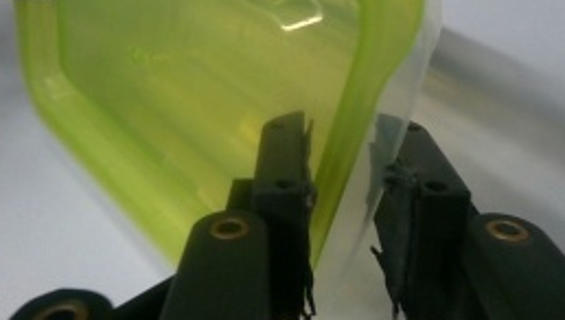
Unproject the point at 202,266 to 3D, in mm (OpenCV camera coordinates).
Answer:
(-10, 14, 64)

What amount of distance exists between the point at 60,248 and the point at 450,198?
6.63 inches

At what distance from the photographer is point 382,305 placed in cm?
14.6

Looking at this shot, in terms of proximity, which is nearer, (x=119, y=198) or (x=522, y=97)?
(x=522, y=97)

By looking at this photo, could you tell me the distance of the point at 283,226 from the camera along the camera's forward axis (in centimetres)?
7.5

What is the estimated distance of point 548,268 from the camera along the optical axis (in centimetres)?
6.1

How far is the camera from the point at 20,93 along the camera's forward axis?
236 millimetres

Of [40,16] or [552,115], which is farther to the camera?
[40,16]

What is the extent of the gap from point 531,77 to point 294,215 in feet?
0.396

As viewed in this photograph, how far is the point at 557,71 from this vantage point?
0.154m

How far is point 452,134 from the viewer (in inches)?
6.23

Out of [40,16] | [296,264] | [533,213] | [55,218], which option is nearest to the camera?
[296,264]

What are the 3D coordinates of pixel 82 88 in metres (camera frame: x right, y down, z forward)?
(-0.079, -0.028, 0.188)

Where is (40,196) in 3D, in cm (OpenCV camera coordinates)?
(-10.4, 1.5, 20.7)

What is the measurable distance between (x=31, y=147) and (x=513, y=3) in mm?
212

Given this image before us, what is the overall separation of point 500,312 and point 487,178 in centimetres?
10.0

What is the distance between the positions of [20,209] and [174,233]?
0.267 ft

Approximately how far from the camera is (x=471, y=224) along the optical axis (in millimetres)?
71

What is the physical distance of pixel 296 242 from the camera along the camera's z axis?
0.075 m

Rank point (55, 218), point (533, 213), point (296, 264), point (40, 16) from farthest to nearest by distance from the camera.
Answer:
point (55, 218) → point (40, 16) → point (533, 213) → point (296, 264)

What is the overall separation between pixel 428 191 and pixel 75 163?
0.174 m

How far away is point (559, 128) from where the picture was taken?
0.147 metres
